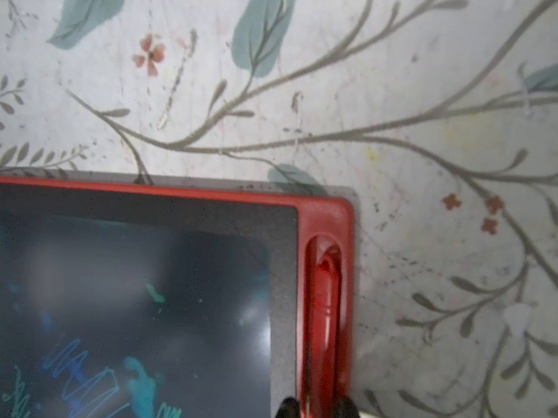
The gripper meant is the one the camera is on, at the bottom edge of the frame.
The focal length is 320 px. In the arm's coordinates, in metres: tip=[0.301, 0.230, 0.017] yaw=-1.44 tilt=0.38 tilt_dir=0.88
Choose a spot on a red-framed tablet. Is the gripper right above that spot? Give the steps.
Red-framed tablet: pixel (120, 319)
Going straight down, the gripper lands at: (324, 412)
Offset right in the picture: about -0.076 m
Offset up in the picture: about 0.019 m
Picture right, in the arm's axes = (cos(yaw), sin(yaw)) = (cos(-1.44), sin(-1.44)) = (0.130, -0.991)
Picture up, in the arm's axes = (-sin(yaw), cos(yaw)) = (0.991, 0.130)
Move = offset right * picture right + offset up * picture up = -0.076 * (0.130, -0.991) + 0.019 * (0.991, 0.130) = (0.009, 0.078) m
Target = tip + move = (0.301, 0.230) + (0.009, 0.078) = (0.310, 0.308) m
Length of the move = sqrt(0.009^2 + 0.078^2) = 0.079 m
Lined up (within 0.02 m)? 0.079 >= 0.02, so no
